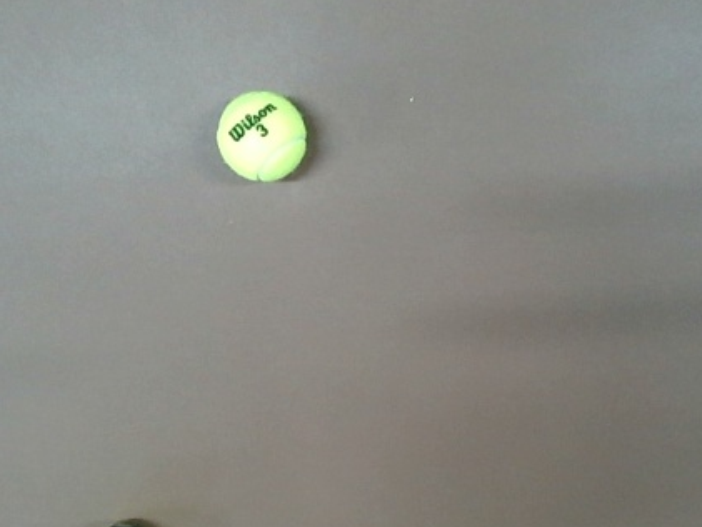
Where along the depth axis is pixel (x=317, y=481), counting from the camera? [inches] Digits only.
24.1
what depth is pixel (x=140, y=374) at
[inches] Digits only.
23.6
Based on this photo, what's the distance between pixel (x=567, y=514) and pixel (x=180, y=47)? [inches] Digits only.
21.6
